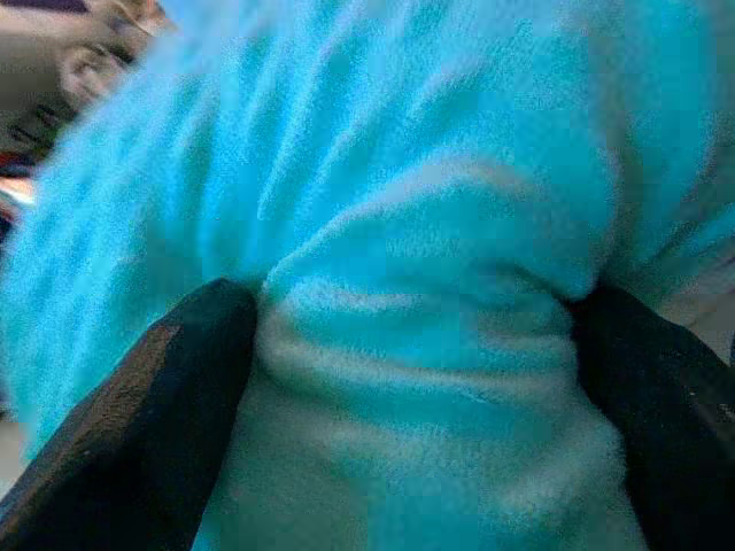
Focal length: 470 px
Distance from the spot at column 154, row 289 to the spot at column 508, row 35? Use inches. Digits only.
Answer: 3.4
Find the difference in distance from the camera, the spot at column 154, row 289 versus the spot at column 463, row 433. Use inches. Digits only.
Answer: 1.4
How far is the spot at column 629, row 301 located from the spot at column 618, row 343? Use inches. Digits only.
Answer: 0.5
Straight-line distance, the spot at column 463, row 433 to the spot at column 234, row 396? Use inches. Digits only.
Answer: 1.6
